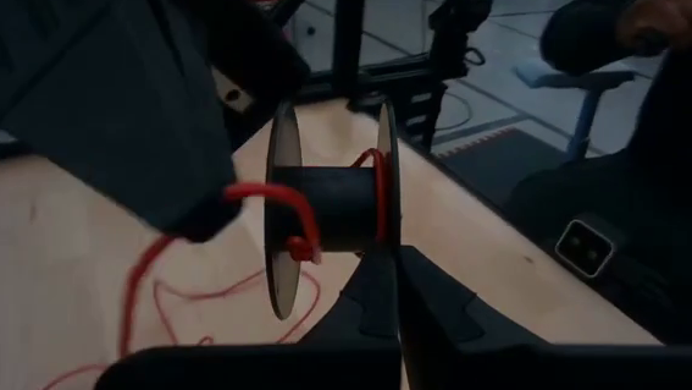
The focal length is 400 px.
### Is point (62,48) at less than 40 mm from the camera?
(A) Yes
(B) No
(B) No

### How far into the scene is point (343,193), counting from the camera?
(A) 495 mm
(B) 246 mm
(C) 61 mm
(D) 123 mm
(D) 123 mm

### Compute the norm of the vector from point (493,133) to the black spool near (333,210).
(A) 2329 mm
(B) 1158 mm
(A) 2329 mm

